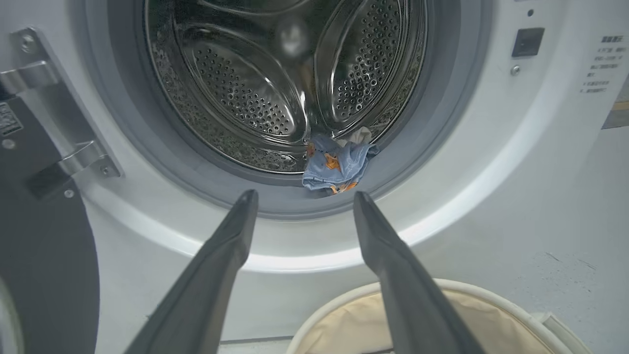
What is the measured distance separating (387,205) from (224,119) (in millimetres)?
466

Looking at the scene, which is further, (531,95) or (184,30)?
(184,30)

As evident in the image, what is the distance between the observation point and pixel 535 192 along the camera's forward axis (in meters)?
0.259

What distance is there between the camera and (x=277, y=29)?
1.619 feet

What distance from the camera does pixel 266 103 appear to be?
59.0 cm

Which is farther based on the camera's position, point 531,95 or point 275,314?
point 275,314

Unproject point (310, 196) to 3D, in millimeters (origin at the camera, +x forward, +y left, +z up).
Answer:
(293, 3, -32)

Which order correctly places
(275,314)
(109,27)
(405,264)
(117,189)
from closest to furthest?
(405,264), (109,27), (117,189), (275,314)

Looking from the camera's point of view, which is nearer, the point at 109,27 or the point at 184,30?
the point at 109,27

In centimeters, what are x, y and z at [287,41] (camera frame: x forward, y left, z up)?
(50.4, 5.5, 27.5)

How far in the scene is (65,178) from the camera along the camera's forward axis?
0.201 metres

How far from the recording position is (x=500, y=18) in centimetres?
18.4

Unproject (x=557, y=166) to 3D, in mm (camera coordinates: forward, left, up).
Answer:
(241, -259, 4)

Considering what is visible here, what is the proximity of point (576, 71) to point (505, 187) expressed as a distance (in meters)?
0.122

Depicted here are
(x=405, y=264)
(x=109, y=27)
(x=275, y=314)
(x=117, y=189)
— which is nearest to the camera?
(x=405, y=264)

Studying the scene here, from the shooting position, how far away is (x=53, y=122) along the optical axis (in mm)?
196

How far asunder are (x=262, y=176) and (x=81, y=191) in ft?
0.612

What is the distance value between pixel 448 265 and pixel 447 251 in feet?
0.108

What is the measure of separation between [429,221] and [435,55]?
188 millimetres

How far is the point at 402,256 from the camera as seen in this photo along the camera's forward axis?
0.234ft

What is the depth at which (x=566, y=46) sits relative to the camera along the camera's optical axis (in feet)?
0.614

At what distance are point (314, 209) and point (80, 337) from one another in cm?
25.1

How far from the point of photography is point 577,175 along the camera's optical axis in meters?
0.249
